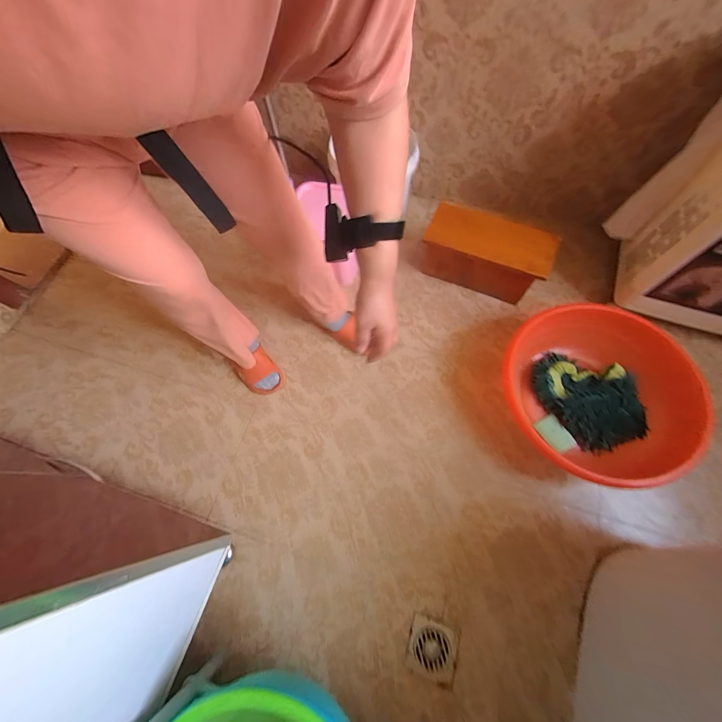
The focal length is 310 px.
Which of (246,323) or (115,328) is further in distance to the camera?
(115,328)

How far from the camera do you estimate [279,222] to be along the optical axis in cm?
53.3

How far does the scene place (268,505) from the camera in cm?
79.2

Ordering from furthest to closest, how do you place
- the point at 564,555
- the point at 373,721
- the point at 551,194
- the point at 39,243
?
the point at 39,243 > the point at 551,194 > the point at 564,555 > the point at 373,721

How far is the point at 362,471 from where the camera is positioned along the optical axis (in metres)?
0.810

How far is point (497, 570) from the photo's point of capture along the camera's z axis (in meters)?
0.718

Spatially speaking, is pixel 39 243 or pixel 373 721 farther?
pixel 39 243

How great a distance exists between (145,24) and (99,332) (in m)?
1.090

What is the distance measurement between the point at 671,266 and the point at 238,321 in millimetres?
1058

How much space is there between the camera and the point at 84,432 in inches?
34.58

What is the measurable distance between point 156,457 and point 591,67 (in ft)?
4.812

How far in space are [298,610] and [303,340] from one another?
2.225 ft

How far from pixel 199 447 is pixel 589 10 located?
136.6cm

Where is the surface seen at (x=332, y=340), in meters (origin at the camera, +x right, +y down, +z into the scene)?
(-0.088, -0.062, 0.944)

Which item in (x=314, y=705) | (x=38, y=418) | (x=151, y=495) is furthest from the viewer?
(x=38, y=418)

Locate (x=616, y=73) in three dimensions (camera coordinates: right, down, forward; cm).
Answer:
(60.3, -67.6, 73.0)

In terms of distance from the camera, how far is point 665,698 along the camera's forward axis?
70.2 centimetres

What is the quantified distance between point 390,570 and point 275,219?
791mm

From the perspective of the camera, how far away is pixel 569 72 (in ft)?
2.457

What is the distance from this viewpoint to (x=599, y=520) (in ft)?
2.521

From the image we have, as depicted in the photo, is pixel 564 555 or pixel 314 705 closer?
pixel 314 705

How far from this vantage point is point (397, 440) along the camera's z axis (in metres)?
0.834

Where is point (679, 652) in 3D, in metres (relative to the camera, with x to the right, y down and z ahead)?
(0.681, 0.623, 0.662)
